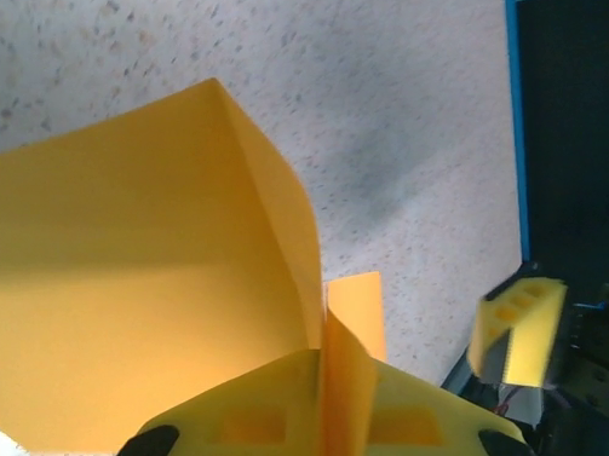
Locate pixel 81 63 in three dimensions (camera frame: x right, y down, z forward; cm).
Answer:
(-8.3, -6.1, 17.4)

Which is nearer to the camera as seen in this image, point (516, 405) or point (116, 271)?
point (116, 271)

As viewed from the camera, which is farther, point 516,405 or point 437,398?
point 516,405

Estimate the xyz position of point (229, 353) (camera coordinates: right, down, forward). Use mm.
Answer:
(-30, 50, 192)

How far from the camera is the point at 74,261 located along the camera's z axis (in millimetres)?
170

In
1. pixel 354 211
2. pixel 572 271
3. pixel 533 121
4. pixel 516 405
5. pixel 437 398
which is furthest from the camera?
pixel 572 271

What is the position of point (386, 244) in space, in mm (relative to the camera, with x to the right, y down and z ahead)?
(62, 12, 353)

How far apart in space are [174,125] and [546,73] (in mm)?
563

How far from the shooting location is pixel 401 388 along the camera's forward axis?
0.074 m

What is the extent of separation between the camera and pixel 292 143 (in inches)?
10.42

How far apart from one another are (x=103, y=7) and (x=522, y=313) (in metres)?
0.223

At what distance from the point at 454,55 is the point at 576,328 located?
280mm

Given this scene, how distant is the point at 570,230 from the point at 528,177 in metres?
0.094

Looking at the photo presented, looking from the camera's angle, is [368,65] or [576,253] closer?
[368,65]

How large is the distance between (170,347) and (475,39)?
0.429 metres

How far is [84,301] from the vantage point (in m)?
0.172

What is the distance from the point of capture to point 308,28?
0.267 meters

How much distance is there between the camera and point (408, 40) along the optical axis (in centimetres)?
35.9

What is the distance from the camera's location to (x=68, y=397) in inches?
6.82

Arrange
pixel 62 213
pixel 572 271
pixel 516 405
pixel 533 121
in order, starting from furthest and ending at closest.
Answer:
pixel 572 271 > pixel 533 121 > pixel 516 405 > pixel 62 213

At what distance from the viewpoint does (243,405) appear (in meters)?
0.071

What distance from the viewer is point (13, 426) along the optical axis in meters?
0.167

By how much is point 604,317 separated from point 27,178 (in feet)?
0.887
